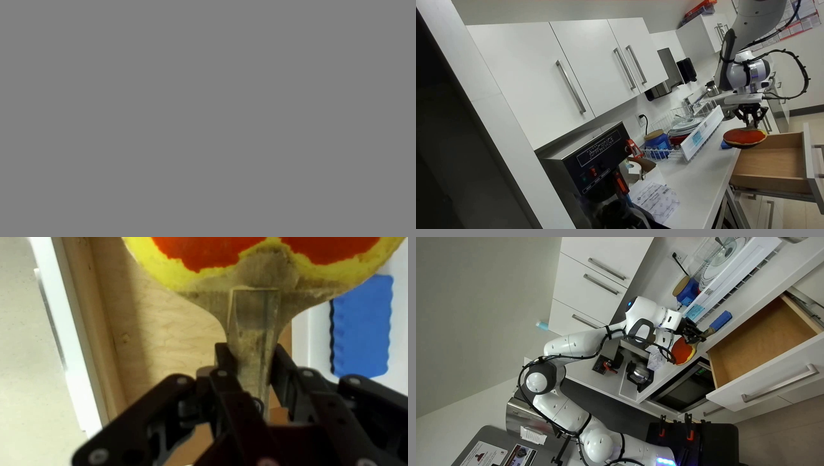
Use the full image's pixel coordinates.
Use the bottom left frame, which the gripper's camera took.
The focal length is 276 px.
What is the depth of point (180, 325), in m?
0.43
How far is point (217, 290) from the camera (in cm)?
13.7
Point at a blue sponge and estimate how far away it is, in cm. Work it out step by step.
Pixel: (363, 327)
Endpoints: (330, 324), (390, 327)
Span in pixels = √((390 - 330)² + (327 - 324)²) = 60 px
Physical span ≈ 6.1 cm
Depth = focal length · physical span / span in pixels = 276 · 6.1 / 60 = 28.1 cm
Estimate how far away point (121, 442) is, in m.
0.09
